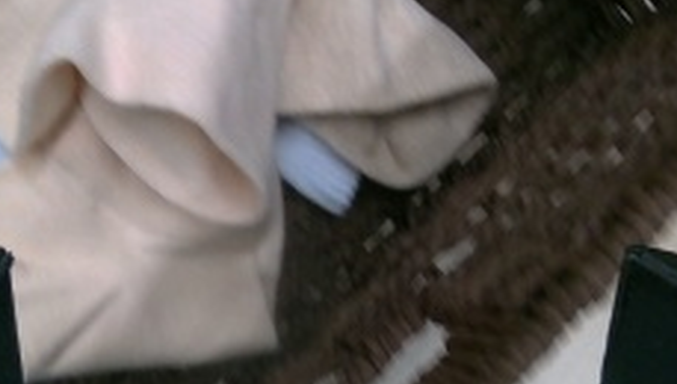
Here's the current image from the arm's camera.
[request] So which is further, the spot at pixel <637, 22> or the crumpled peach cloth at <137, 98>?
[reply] the spot at pixel <637, 22>
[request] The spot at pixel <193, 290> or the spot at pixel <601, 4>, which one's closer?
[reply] the spot at pixel <193, 290>
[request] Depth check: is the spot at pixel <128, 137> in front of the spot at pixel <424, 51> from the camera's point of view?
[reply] yes
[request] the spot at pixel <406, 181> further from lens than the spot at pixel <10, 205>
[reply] yes
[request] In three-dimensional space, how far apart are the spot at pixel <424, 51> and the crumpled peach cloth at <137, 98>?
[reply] 9.3 cm
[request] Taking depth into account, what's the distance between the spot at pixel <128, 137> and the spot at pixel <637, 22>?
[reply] 18.5 cm
